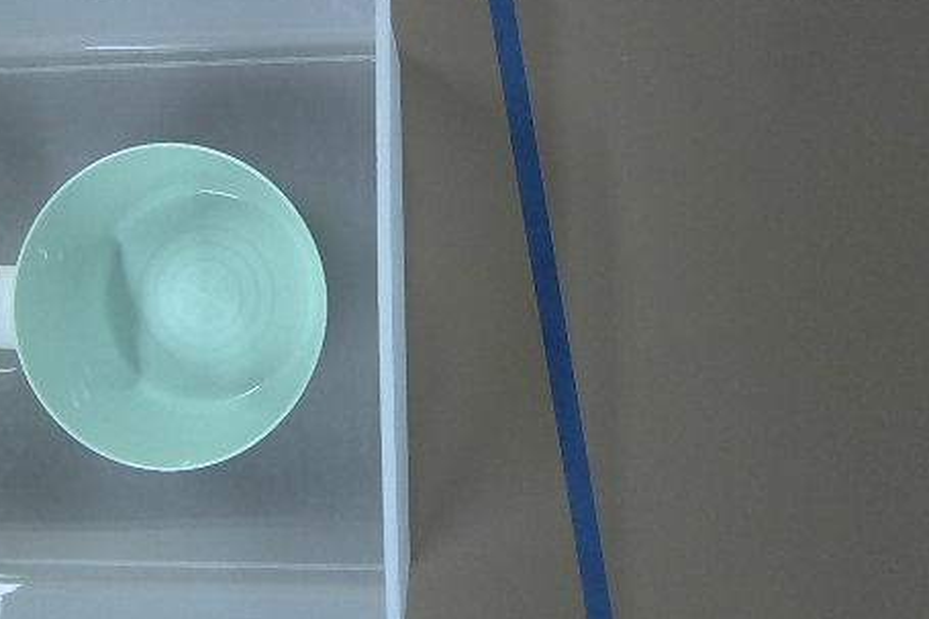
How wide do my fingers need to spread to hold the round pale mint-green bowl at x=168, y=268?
11.7 cm

